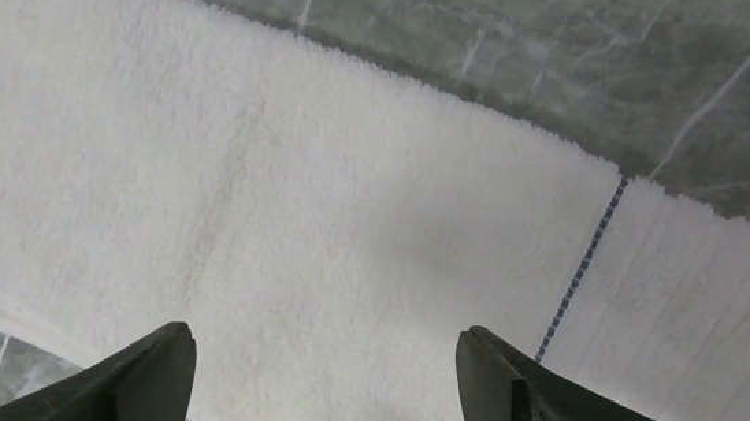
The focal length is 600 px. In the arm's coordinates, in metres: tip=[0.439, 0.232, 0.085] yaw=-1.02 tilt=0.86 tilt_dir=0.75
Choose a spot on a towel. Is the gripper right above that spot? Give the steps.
Towel: pixel (96, 159)
Going straight down, the gripper lands at: (379, 307)
Offset right in the image ≈ -0.118 m
Offset up in the image ≈ 0.060 m
Image right, in the arm's axes = (cos(yaw), sin(yaw)) = (cos(-1.02), sin(-1.02)) = (0.523, -0.852)
Image up, in the arm's axes = (-sin(yaw), cos(yaw)) = (0.852, 0.523)
Move = offset right × image right + offset up × image up = -0.118 × (0.523, -0.852) + 0.060 × (0.852, 0.523) = (-0.011, 0.132) m
New position = tip + move = (0.439, 0.232) + (-0.011, 0.132) = (0.428, 0.364) m
Length of the move = √((-0.011)² + 0.132²) = 0.132 m
Lined up (within 0.02 m)? 0.132 ≥ 0.02, so no
